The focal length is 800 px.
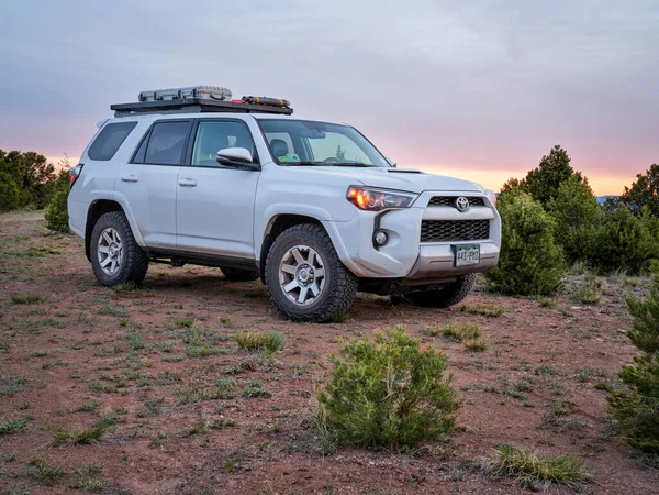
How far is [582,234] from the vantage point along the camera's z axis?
15.0 meters

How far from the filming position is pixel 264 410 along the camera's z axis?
4980 millimetres

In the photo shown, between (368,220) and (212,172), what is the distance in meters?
2.26

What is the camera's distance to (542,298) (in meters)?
10.0

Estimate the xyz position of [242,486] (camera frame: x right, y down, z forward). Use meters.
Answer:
(-0.42, 1.14, 3.81)

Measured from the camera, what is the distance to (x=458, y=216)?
25.9 ft

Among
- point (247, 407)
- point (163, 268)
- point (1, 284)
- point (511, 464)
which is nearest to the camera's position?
point (511, 464)

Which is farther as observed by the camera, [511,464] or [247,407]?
[247,407]

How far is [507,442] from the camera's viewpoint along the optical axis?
4.45 metres

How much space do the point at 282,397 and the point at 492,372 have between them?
184cm

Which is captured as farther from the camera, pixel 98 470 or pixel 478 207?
pixel 478 207

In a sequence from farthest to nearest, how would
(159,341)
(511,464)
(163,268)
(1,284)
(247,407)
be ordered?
1. (163,268)
2. (1,284)
3. (159,341)
4. (247,407)
5. (511,464)

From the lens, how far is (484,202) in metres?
8.39

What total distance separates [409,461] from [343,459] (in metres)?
0.34

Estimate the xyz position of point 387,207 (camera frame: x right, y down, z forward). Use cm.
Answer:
(54, -38, 747)

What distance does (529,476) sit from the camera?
3846 mm

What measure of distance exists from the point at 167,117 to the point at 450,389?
645cm

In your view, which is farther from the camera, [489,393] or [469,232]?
[469,232]

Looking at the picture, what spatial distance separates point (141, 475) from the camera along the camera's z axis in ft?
13.2

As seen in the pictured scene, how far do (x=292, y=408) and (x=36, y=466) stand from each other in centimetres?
156

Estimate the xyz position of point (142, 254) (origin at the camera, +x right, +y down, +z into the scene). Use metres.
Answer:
(-2.36, 0.09, 10.05)

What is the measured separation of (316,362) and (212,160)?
141 inches

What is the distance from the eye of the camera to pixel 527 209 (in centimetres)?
1065
